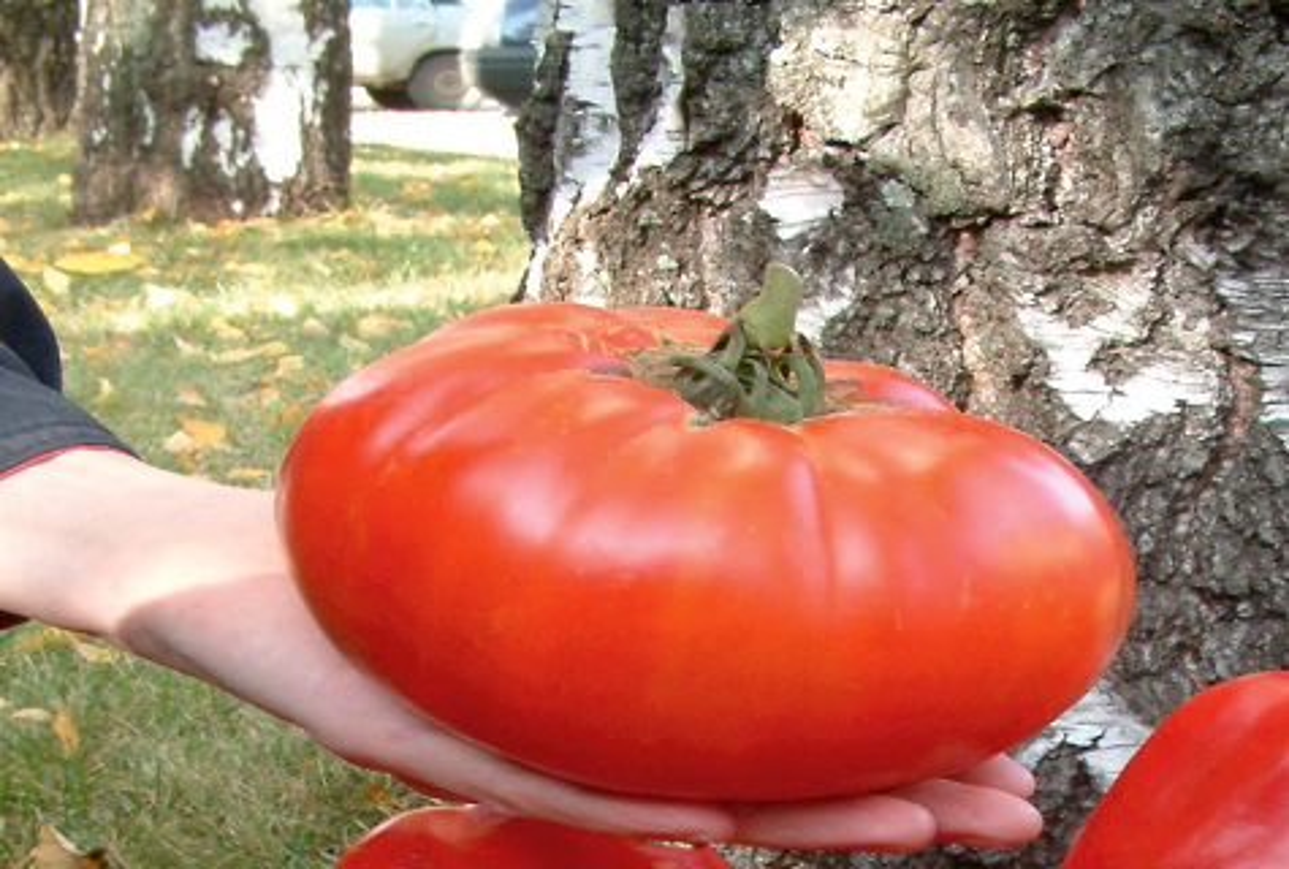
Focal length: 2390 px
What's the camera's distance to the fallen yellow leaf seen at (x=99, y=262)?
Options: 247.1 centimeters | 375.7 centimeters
247.1 centimeters
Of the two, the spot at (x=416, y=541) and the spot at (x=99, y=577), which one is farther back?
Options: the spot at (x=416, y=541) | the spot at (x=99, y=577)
the spot at (x=99, y=577)
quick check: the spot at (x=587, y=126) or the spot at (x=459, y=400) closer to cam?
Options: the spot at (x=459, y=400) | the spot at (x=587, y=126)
the spot at (x=459, y=400)
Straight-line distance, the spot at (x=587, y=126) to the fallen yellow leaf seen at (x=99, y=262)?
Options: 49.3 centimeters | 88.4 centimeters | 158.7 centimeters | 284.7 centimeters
158.7 centimeters
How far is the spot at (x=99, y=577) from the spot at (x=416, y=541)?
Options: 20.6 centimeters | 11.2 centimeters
20.6 centimeters
